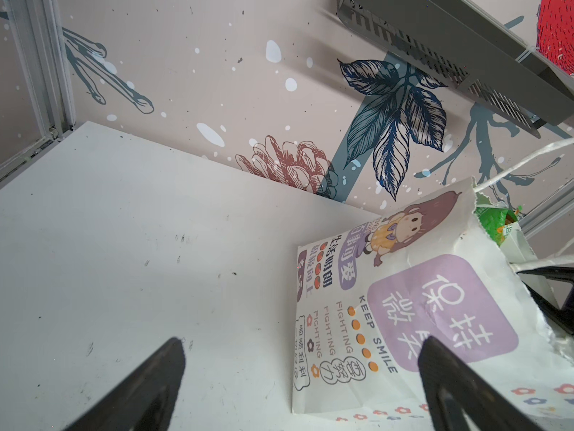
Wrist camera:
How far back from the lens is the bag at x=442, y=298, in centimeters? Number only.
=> 15
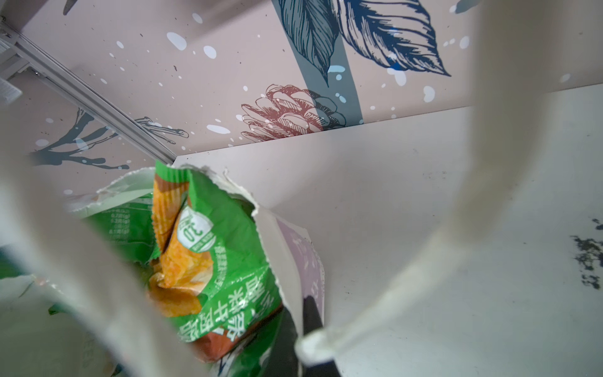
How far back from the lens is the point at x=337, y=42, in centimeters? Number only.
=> 33
